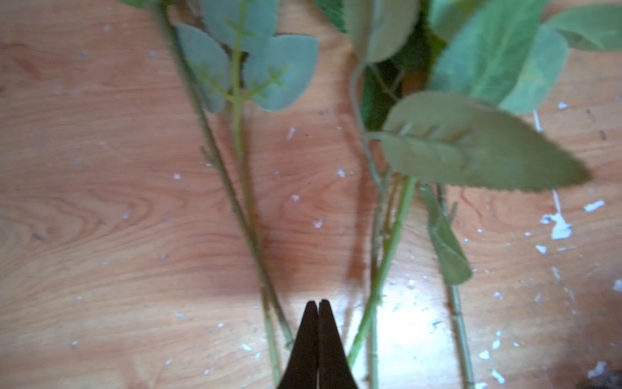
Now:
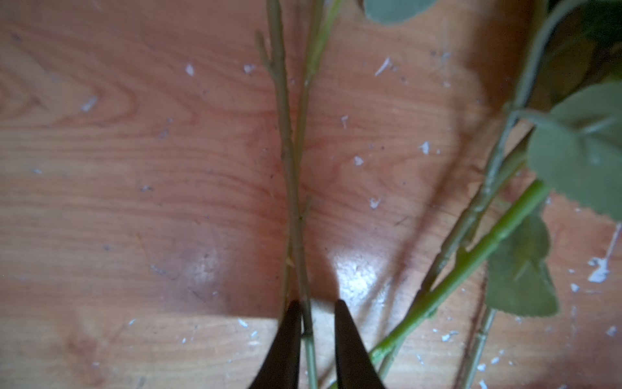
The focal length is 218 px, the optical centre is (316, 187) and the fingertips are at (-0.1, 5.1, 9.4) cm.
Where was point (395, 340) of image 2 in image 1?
[363, 334]
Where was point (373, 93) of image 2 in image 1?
[290, 150]
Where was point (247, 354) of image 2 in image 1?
[257, 376]
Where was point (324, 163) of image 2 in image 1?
[272, 206]
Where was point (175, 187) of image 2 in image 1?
[181, 251]
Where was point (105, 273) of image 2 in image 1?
[146, 325]
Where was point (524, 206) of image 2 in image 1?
[407, 194]
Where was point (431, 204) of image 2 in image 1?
[362, 211]
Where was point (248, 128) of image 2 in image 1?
[217, 199]
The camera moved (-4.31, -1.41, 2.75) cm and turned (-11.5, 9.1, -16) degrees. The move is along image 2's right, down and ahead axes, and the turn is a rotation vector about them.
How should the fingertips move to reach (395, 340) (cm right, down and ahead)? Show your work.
In image 1: (363, 334)
Lens distortion: small
With the camera's turn undone = (363, 334) rotated by (11.5, -9.1, 16) degrees = (293, 279)
Shift in x = 293 − 395 = -102 px
Pixels from centre = 293 − 316 = -23 px
Depth = (focal length × move right − pixels from centre × move ahead) / shift = (218 × (-4.31) − (-23) × 2.75) / (-102) = (-939.58 − (-63.25)) / (-102) = -876.33 / (-102) = 8.6 cm
Right of the camera ≈ 3.1 cm
Down from the camera ≈ 5.7 cm
Offset = (right, down, depth) − fingertips = (3.1, 5.7, 8.6) − (-0.1, 5.1, 9.4) = (3.2, 0.6, -0.8) cm
If I closed now, would that point be between the fingertips? maybe
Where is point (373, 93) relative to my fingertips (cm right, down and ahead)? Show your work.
In image 1: (290, 150)
Lens distortion: small
With the camera's turn undone = (290, 150) rotated by (11.5, -9.1, 16) degrees = (270, 90)
Shift in x = 270 − 373 = -103 px
Pixels from centre = 270 − 316 = -46 px
Depth = (focal length × move right − pixels from centre × move ahead) / shift = (218 × (-4.31) − (-46) × 2.75) / (-103) = (-939.58 − (-126.5)) / (-103) = -813.08 / (-103) = 7.9 cm
Right of the camera ≈ 2.1 cm
Down from the camera ≈ -3.2 cm
Offset = (right, down, depth) − fingertips = (2.1, -3.2, 7.9) − (-0.1, 5.1, 9.4) = (2.2, -8.3, -1.5) cm
If I closed now, would that point be between the fingertips? no
